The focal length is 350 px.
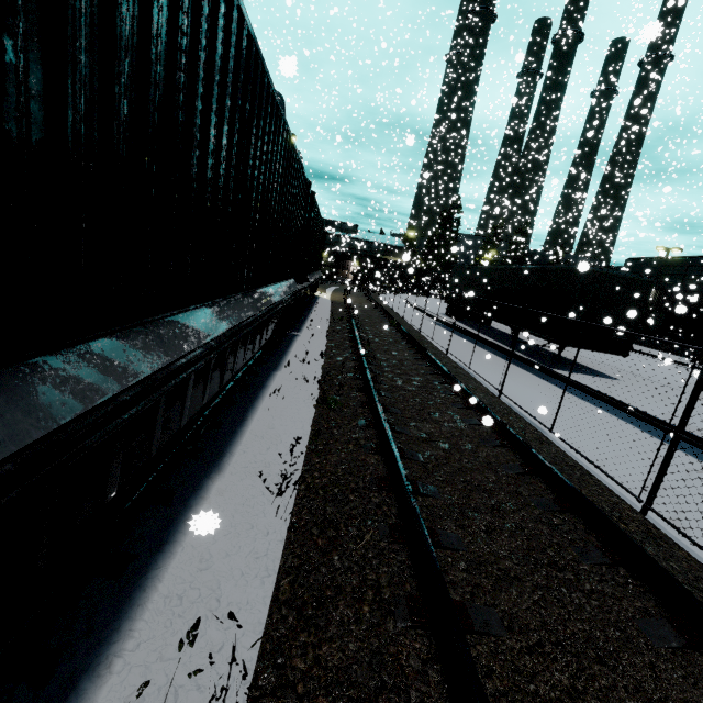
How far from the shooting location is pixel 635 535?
3818mm

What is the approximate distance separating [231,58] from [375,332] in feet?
36.0

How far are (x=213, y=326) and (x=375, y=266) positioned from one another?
49.4 metres

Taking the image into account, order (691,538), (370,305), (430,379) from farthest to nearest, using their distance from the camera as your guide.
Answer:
1. (370,305)
2. (430,379)
3. (691,538)

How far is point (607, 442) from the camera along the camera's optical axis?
271 inches

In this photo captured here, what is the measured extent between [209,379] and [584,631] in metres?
3.55

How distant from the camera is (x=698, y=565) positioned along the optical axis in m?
3.65

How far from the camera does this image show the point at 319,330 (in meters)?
12.0

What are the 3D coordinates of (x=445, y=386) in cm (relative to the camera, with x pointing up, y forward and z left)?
(-79, 802, -214)

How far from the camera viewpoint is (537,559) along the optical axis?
3.18 metres

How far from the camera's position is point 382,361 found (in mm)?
9188

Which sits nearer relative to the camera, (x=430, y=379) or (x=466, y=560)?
(x=466, y=560)

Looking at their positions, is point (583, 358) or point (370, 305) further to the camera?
point (370, 305)

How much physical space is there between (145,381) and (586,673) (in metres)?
3.24

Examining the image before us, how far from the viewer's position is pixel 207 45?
2.40 meters

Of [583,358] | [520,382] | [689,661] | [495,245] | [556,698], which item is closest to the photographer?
[556,698]

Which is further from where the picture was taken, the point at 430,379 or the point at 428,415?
the point at 430,379

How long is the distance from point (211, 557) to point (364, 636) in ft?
3.94

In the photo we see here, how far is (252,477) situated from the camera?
3.60 m

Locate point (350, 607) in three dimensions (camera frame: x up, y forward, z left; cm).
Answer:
(-177, 242, 0)

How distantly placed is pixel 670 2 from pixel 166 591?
9990 mm

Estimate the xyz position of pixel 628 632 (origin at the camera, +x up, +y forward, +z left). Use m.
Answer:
(-2.08, 2.61, -2.06)

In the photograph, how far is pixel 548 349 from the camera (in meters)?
17.6
